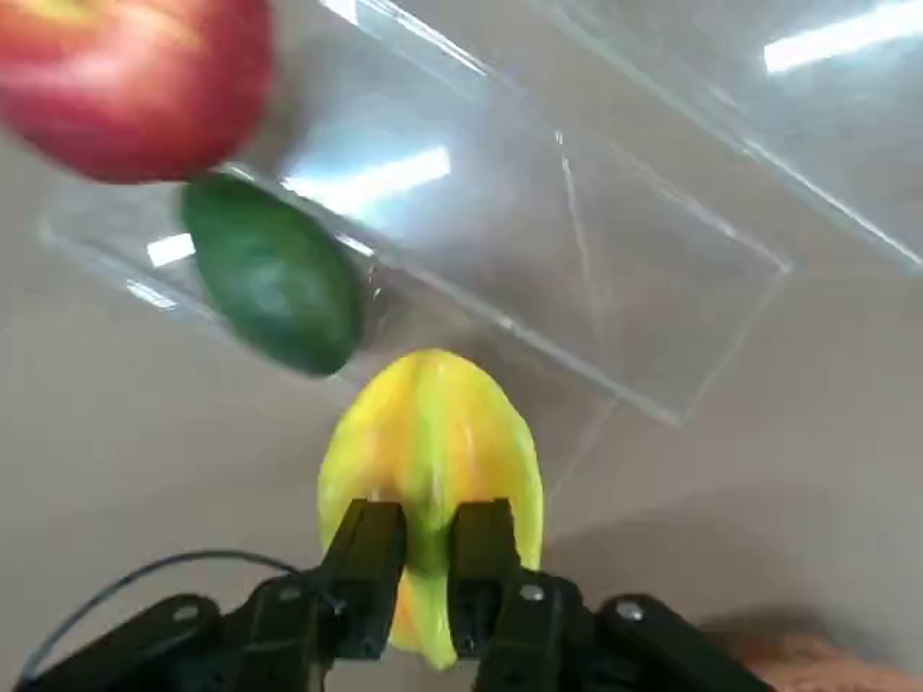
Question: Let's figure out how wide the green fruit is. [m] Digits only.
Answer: 0.055

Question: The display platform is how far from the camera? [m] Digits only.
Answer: 0.305

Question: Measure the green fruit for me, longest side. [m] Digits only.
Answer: 0.095

